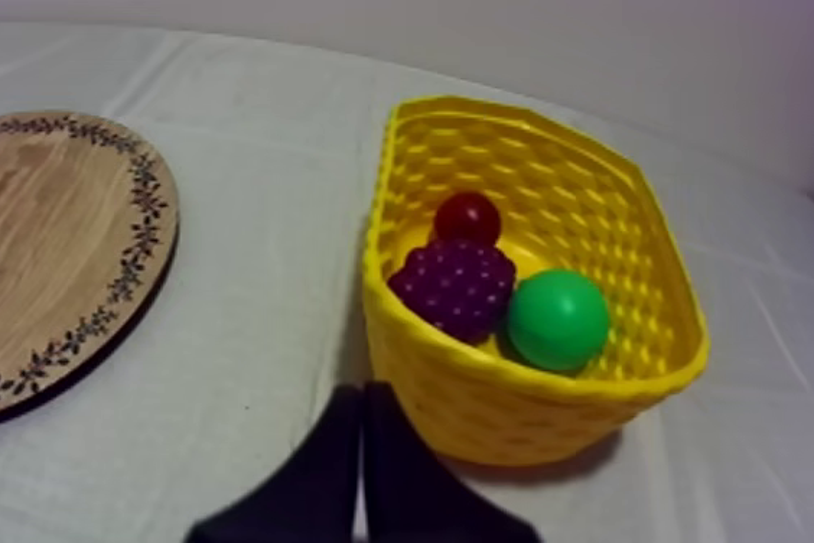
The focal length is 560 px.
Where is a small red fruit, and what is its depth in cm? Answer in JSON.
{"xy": [466, 215], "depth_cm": 37.9}
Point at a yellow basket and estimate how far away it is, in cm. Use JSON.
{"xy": [501, 413], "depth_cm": 23.6}
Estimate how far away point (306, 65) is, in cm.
57.8
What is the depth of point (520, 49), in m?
0.608
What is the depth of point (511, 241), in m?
0.424
